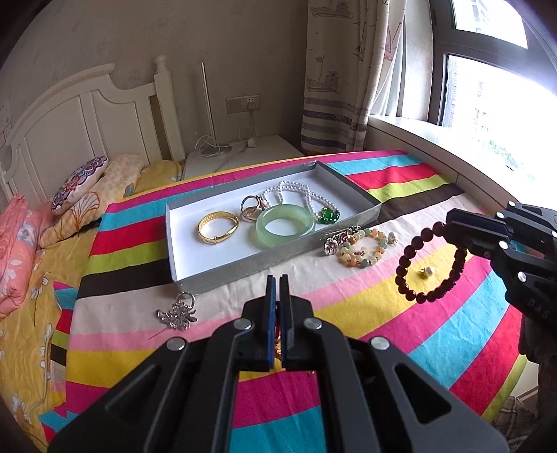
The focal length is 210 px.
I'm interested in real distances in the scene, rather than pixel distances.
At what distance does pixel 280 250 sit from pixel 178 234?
16.1 centimetres

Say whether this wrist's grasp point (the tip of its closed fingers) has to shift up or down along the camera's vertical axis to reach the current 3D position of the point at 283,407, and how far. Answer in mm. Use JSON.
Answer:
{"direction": "down", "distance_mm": 114}

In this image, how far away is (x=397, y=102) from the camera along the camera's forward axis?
26.27 inches

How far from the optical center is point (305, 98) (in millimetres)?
840

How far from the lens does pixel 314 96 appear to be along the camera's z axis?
787 millimetres

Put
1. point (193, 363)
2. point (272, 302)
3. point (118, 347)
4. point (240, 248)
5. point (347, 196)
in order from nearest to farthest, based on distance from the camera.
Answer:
point (193, 363), point (272, 302), point (118, 347), point (240, 248), point (347, 196)

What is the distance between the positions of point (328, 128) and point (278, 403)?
36.94 inches

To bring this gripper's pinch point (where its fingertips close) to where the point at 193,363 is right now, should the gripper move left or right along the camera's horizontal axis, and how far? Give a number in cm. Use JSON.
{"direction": "left", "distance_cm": 3.0}

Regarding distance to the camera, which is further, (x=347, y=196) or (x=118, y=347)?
(x=347, y=196)

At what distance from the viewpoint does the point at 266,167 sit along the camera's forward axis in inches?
17.90

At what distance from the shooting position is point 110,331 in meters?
0.18

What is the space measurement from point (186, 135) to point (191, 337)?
3.525ft

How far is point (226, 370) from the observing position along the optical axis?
0.05 meters

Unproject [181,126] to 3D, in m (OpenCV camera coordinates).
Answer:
(-0.498, -0.536, 0.947)

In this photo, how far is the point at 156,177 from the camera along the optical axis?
32.66 inches

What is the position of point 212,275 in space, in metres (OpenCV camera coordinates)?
(-0.068, 0.048, 0.213)

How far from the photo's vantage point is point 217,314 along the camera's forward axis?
206 millimetres

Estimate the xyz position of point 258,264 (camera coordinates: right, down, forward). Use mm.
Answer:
(-21, 39, 236)

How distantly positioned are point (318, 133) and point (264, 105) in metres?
0.39

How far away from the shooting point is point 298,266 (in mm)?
250

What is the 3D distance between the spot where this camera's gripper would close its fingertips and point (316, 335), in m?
0.06

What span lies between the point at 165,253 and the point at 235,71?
1.02 metres

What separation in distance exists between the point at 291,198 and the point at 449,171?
44.6 centimetres

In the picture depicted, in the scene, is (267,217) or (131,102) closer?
(267,217)

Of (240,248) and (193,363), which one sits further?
(240,248)

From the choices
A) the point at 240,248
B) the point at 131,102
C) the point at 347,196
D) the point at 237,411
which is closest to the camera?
the point at 237,411

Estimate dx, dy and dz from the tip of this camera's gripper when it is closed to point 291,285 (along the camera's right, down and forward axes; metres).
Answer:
(0.016, 0.027, 0.099)
